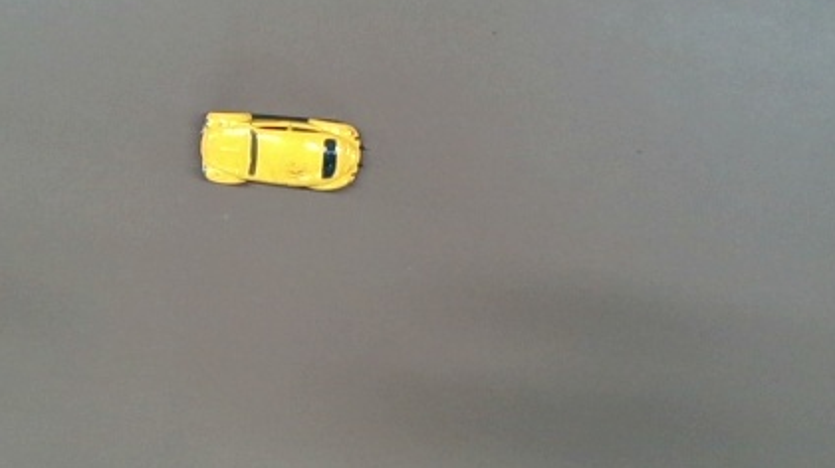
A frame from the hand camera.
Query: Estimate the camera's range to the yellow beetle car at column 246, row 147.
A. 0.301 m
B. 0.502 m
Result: B. 0.502 m
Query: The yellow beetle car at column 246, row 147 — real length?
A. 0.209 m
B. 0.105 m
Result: B. 0.105 m
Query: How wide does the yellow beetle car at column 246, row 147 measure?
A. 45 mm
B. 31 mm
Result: A. 45 mm
